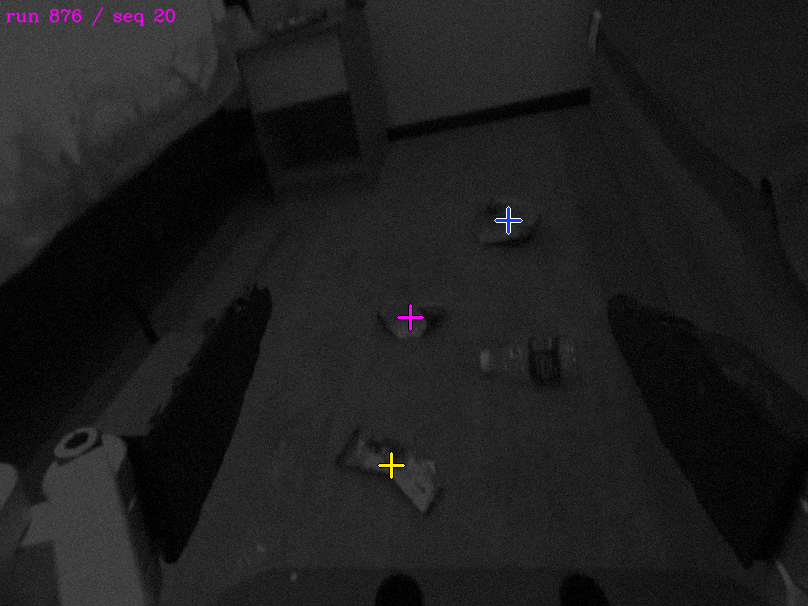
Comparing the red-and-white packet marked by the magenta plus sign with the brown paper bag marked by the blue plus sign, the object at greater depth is the brown paper bag.
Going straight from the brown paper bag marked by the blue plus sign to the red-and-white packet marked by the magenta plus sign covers 36 cm.
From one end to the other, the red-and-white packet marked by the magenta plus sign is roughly 14 cm.
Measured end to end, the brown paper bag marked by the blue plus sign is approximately 17 cm.
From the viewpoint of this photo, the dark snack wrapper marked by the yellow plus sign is 70 cm away.
